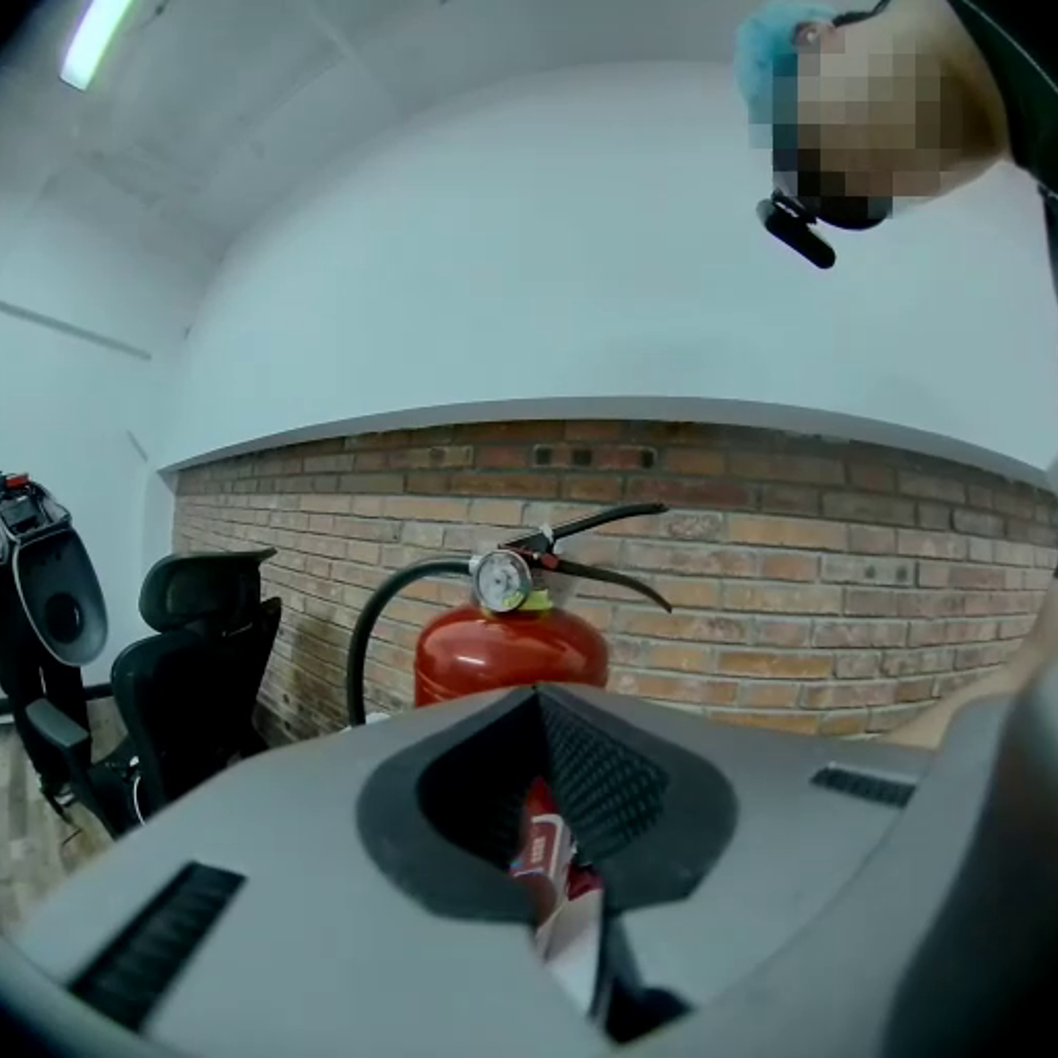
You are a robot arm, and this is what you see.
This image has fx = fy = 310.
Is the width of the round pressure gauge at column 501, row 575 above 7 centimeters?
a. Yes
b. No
b

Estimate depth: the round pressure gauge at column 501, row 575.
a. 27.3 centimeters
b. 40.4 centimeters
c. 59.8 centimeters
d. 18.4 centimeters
d

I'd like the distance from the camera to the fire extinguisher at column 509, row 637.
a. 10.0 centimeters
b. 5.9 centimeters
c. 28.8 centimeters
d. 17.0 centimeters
d

